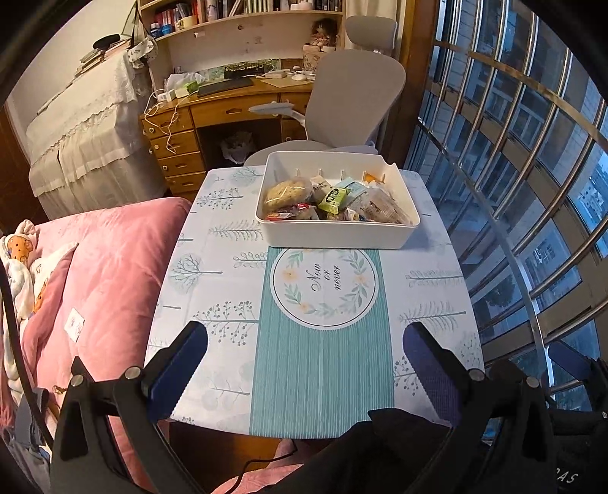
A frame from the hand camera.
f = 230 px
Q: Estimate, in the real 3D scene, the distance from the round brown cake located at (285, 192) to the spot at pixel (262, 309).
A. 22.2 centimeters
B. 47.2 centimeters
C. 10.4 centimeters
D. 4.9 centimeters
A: A
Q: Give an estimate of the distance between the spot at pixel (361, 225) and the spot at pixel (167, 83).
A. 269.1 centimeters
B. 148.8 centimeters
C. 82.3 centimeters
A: B
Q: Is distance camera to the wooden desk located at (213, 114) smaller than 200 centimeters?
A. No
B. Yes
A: B
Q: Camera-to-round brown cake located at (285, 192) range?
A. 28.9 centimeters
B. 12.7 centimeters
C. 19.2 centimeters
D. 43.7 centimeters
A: D
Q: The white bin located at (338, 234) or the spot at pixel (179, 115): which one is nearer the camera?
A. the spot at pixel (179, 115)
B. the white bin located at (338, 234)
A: B
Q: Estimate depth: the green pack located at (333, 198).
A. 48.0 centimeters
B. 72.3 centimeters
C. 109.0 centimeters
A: A
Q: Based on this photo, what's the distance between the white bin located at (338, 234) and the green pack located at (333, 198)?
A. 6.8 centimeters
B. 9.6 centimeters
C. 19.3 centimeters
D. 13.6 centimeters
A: B
